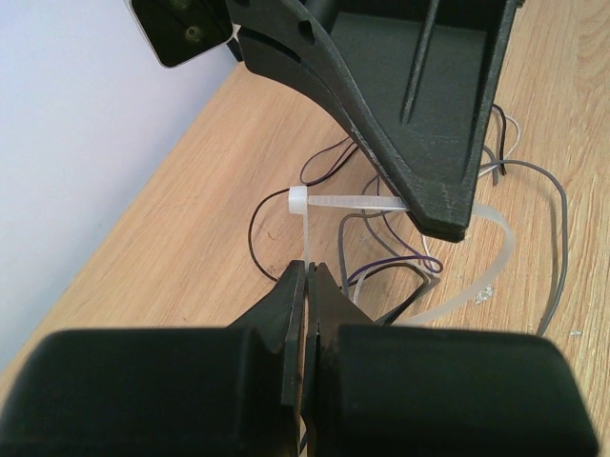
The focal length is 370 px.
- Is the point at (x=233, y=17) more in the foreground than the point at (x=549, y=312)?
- Yes
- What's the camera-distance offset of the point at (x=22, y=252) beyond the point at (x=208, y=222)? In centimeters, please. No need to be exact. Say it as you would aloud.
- Seven centimetres
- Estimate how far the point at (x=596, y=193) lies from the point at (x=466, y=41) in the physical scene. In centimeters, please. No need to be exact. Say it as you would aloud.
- Twenty centimetres
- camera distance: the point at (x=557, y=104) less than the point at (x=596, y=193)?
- No
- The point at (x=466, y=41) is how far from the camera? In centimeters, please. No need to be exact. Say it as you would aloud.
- Twelve centimetres
